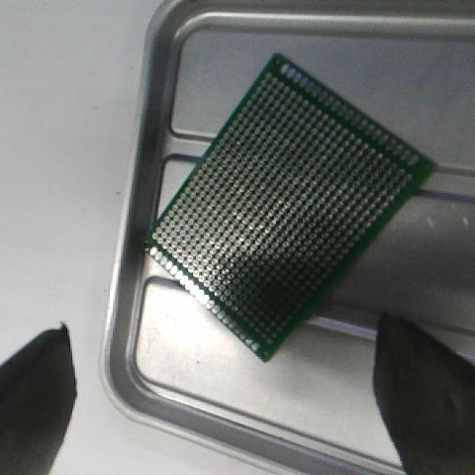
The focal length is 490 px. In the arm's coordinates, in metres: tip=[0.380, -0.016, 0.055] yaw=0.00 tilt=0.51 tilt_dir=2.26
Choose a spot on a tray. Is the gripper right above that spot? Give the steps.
Tray: pixel (440, 71)
Spot straight below the gripper: (273, 326)
Offset right in the image ≈ 0.051 m
Offset up in the image ≈ 0.076 m
Image right, in the arm's axes = (cos(yaw), sin(yaw)) = (cos(0.00), sin(0.00)) = (1.000, 0.000)
Image up, in the arm's axes = (-sin(yaw), cos(yaw)) = (0.000, 1.000)
Move = offset right × image right + offset up × image up = 0.051 × (1.000, 0.000) + 0.076 × (0.000, 1.000) = (0.051, 0.076) m
Goal = tip + move = (0.380, -0.016) + (0.051, 0.076) = (0.431, 0.060) m
Distance to move = √(0.051² + 0.076²) = 0.092 m
Lined up (within 0.02 m)? 0.092 ≥ 0.02, so no
